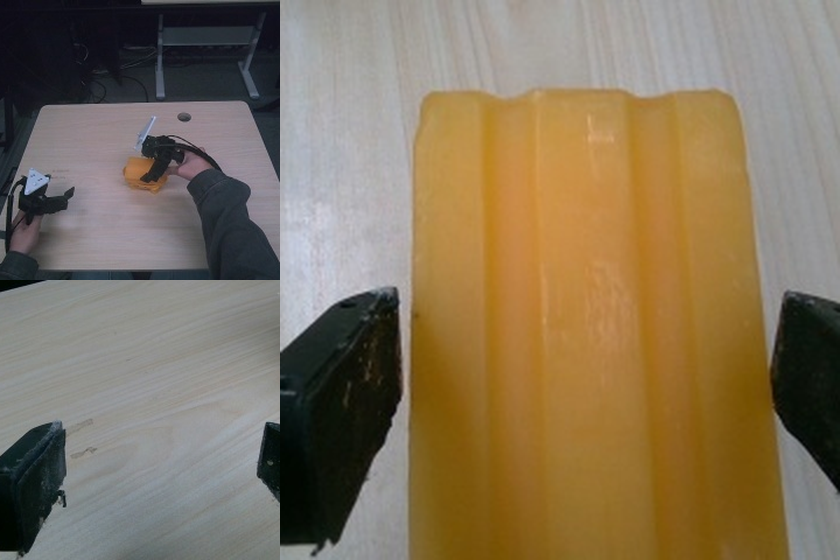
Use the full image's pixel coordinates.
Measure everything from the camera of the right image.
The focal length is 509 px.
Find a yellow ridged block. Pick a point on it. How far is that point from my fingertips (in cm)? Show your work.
Where the fingertips would meet: pixel (575, 309), depth ~ 11.2 cm
Yellow ridged block: pixel (591, 337), depth ~ 10.0 cm
Ahead = object depth - fingertip depth = 10.0 - 11.2 = -1.2 cm
Right of the fingertips ~ 0.2 cm
Down from the fingertips ~ 0.5 cm
Straight-line distance = sqrt(ahead**2 + right**2 + down**2) = sqrt((-1.2)**2 + 0.2**2 + 0.5**2) = 1.3 cm
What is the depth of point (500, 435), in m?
0.096
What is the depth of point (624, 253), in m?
0.103
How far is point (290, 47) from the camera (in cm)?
20.0
